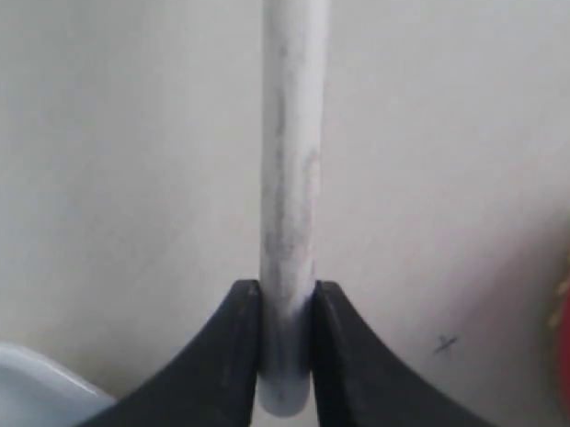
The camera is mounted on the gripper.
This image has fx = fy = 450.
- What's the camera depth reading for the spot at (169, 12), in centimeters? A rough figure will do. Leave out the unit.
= 13
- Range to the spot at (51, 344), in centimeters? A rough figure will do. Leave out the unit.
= 15
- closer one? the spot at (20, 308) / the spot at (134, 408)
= spot at (134, 408)
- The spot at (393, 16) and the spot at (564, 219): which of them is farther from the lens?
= spot at (564, 219)
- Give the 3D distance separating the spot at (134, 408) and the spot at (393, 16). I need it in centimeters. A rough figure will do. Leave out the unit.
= 13
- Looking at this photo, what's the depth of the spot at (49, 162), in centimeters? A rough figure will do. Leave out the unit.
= 14
